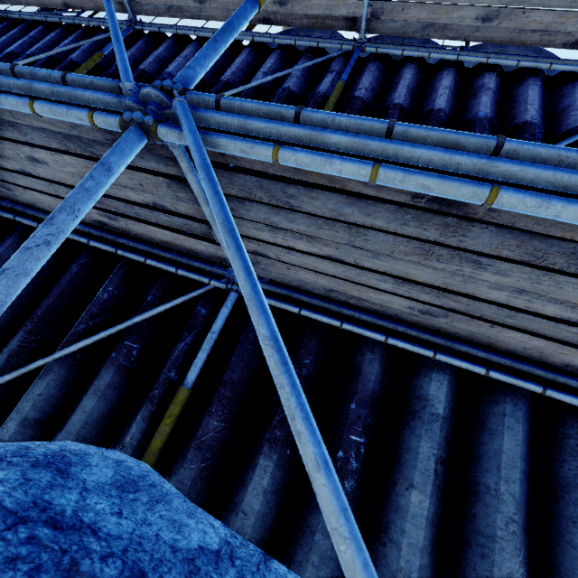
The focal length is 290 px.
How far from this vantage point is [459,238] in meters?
1.28

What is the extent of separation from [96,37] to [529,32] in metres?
6.57

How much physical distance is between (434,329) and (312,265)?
1.09m

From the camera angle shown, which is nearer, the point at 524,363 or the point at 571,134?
the point at 524,363

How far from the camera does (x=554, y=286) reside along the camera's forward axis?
132cm

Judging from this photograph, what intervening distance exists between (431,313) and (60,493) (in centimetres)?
196

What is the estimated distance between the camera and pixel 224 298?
2.68m

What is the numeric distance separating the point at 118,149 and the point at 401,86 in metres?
4.02

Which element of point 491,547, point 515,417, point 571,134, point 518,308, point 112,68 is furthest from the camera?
point 112,68

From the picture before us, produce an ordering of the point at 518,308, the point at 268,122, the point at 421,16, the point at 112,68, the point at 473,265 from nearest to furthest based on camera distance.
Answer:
the point at 268,122, the point at 473,265, the point at 518,308, the point at 421,16, the point at 112,68

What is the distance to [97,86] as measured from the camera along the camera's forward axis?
53.0 inches

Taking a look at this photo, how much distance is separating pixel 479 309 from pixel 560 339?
1.55ft

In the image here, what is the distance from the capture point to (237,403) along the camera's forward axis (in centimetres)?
227

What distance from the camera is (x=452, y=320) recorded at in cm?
188

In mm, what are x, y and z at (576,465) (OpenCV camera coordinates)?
(1881, 1154, 1890)

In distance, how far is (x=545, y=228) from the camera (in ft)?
3.50

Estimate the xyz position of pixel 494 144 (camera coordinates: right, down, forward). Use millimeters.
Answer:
(670, -472, 942)

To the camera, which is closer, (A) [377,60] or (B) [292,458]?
(B) [292,458]

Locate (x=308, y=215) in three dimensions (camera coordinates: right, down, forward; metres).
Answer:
(0.10, -0.39, 1.52)

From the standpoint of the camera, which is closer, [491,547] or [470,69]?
[491,547]

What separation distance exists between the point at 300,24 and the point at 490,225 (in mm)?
4781

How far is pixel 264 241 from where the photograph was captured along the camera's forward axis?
1938mm

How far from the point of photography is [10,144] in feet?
6.81
